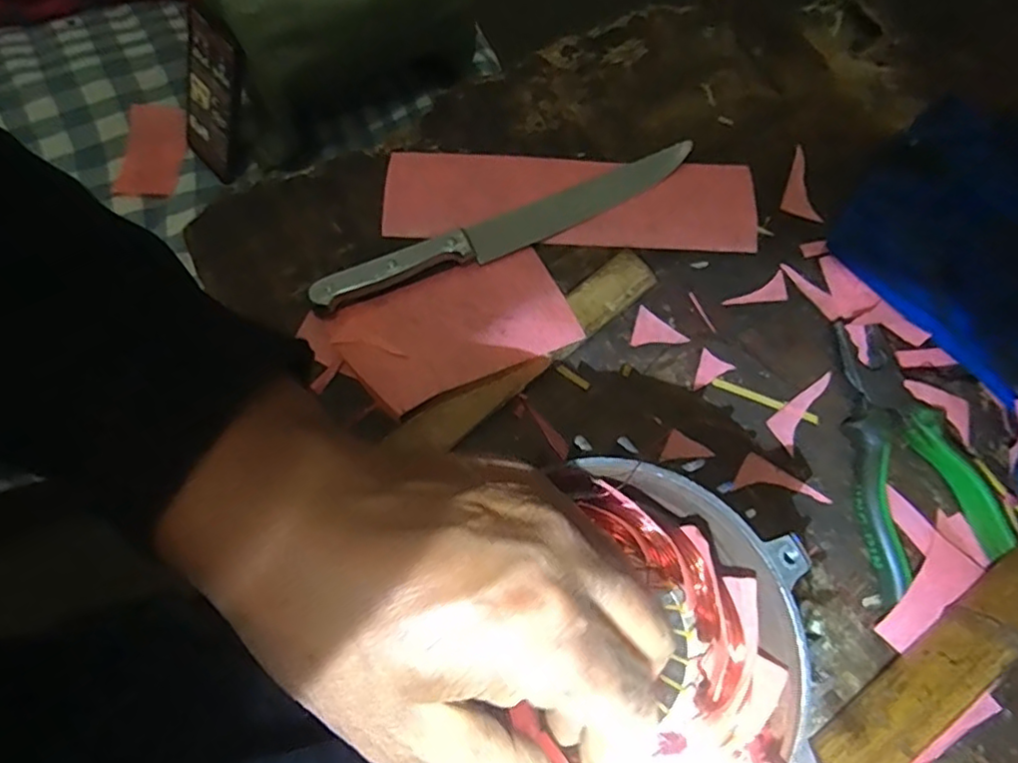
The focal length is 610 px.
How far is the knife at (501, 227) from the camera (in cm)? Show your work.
Edge pixels: (308, 299), (689, 155)
Real size across the line of sight ~ 28.7 cm
Size in the image = sqrt((689 - 308)**2 + (299 - 155)**2) = 407 px
Distance from the camera = focal length * real size / size in the image = 610 * 28.7 / 407 = 43.0 cm
